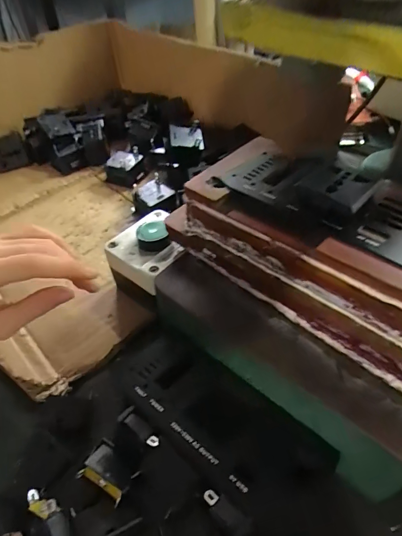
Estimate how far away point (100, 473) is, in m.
0.220
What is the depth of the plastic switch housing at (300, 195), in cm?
24.4
